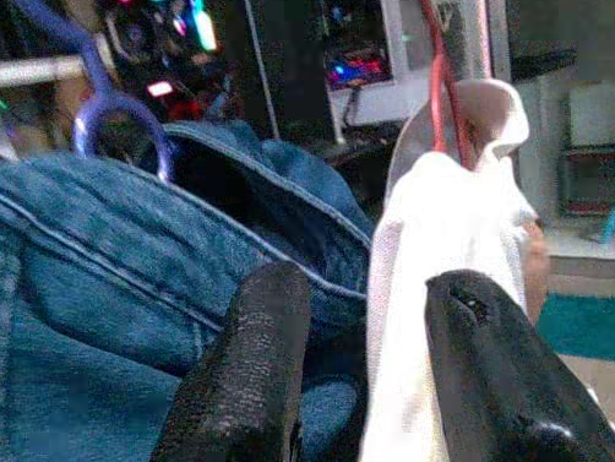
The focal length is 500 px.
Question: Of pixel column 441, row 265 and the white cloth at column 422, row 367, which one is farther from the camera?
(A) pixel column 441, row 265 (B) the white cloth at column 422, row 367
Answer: (A) pixel column 441, row 265

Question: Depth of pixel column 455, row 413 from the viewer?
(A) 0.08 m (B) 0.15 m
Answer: (A) 0.08 m

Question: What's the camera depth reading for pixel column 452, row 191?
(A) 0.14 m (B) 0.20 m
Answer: (A) 0.14 m

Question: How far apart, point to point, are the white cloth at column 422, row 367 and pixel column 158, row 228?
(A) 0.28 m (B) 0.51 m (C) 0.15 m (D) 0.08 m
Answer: (D) 0.08 m

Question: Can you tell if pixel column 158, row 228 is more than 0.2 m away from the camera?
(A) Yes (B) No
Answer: (B) No

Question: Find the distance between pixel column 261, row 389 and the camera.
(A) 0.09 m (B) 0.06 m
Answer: (B) 0.06 m

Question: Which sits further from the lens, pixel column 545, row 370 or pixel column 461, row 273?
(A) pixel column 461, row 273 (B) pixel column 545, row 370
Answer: (A) pixel column 461, row 273

